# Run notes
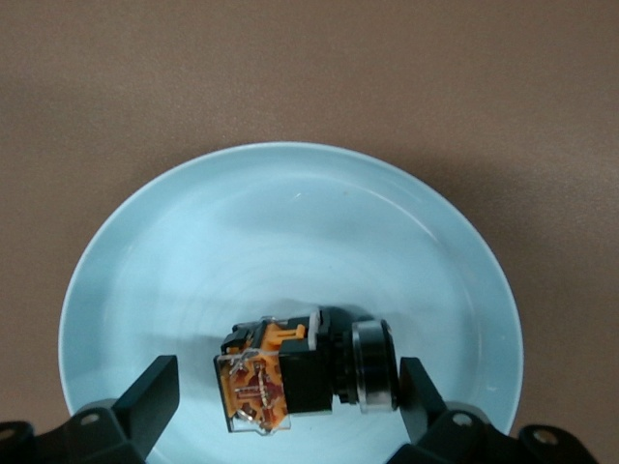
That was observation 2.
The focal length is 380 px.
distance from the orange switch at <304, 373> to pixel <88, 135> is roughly 12.9 cm
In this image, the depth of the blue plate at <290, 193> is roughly 14.9 cm.
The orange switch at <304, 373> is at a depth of 13.7 cm.
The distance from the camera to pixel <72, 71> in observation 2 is 14.7 cm.
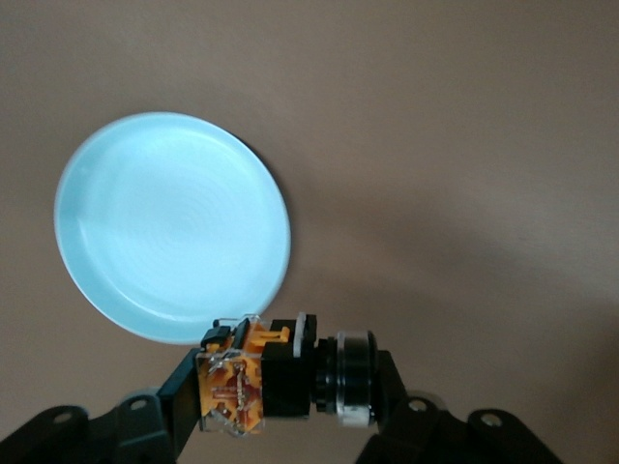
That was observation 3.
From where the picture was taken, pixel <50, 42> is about 28.1 cm away.
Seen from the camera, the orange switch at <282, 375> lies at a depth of 13.1 cm.
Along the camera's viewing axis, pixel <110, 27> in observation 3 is 27.8 cm out.
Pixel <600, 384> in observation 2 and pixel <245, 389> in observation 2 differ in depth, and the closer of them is pixel <245, 389> in observation 2.
